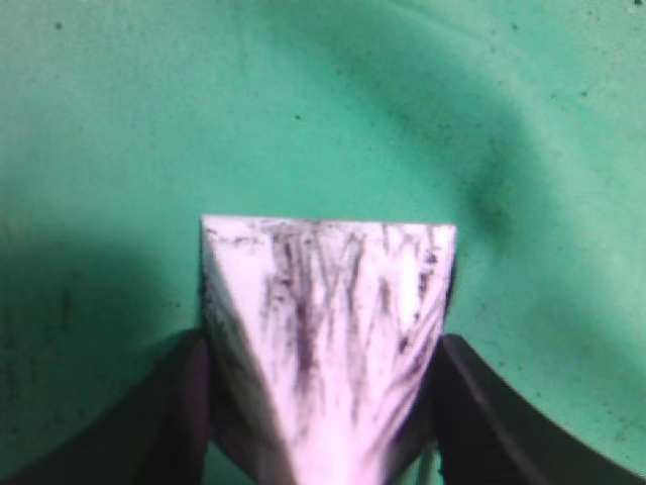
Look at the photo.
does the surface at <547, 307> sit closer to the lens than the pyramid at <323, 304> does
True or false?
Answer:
False
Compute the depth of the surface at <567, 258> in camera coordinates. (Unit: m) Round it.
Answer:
0.12
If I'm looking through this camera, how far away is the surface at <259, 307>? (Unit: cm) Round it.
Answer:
10
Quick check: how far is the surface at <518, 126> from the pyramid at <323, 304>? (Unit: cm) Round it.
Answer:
6
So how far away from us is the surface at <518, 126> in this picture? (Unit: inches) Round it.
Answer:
4
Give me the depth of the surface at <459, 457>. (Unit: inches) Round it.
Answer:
4
